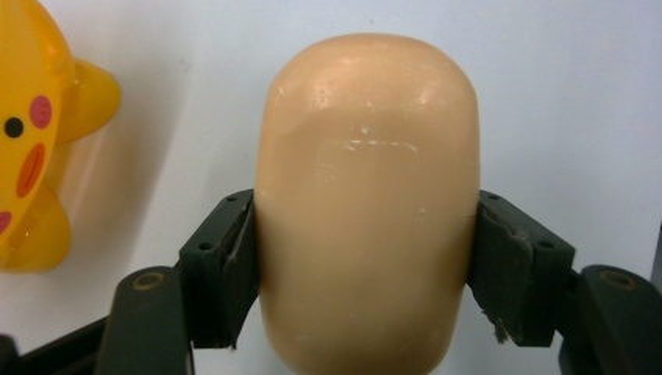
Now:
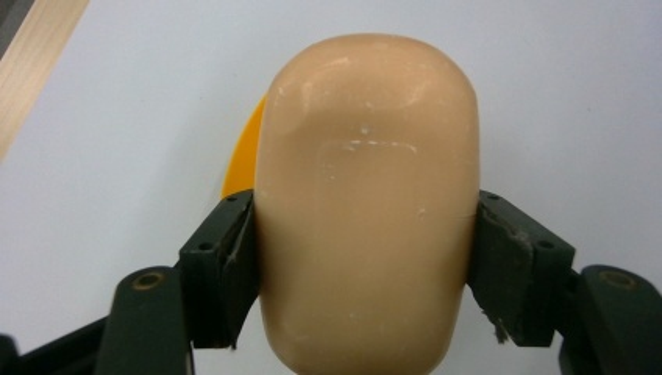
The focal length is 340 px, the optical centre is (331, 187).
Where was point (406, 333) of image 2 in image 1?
moved
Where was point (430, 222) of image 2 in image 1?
moved
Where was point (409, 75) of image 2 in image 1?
moved
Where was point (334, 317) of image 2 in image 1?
moved
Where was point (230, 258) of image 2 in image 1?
on the gripper
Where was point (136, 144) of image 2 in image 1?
out of view
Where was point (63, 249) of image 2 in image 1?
out of view
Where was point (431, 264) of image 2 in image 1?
moved
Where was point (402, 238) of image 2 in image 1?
moved
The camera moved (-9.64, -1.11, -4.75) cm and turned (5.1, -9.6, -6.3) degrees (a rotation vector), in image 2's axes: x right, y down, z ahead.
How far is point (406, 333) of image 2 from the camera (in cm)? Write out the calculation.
Match in image 1: it moved, so can't triangulate
Estimated depth ≈ 8.4 cm
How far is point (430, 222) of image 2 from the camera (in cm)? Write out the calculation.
Match in image 1: it moved, so can't triangulate
Estimated depth ≈ 8.0 cm
